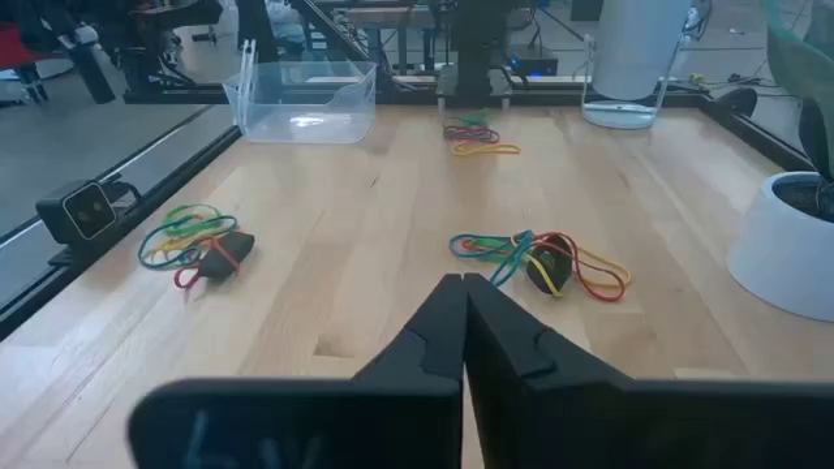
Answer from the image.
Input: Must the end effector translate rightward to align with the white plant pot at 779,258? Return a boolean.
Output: true
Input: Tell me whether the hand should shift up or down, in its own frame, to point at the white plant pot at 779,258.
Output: down
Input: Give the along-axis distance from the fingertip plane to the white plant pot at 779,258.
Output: 180 mm
